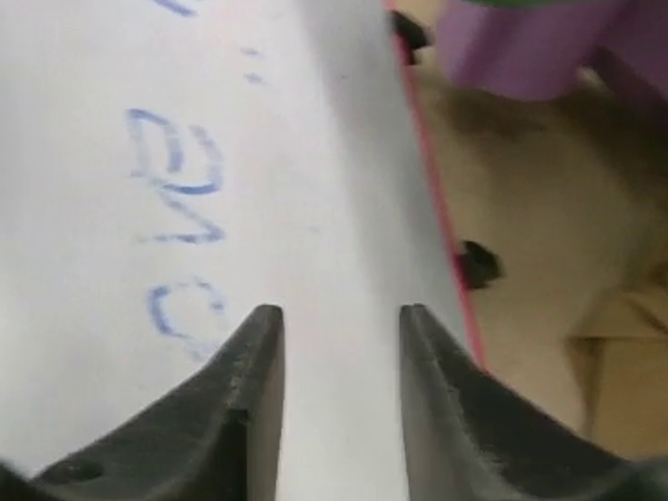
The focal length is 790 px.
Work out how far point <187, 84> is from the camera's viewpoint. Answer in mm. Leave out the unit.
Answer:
276
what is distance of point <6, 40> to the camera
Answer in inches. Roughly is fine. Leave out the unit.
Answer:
9
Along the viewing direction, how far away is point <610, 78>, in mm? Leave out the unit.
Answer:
447
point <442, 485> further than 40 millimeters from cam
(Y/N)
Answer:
Y
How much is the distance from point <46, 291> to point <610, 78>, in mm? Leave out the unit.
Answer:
356
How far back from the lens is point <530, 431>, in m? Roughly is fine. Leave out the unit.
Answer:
0.09
